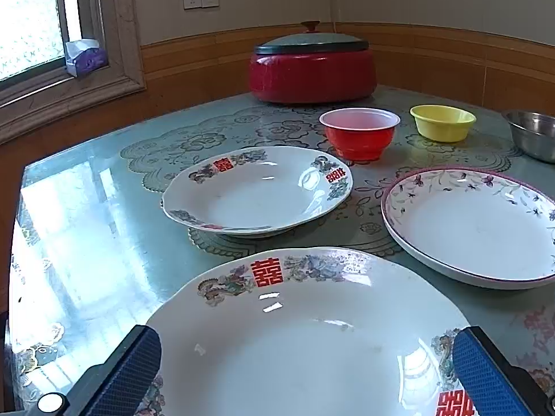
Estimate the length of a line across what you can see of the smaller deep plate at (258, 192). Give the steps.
True size: about 19.8 cm
Opposite edges: (162, 196), (352, 187)
Size in pixels = sqrt((352 - 162)^2 + (196 - 187)^2) = 190 px
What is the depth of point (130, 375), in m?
0.09
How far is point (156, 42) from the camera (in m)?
1.24
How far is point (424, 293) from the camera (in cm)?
21.7
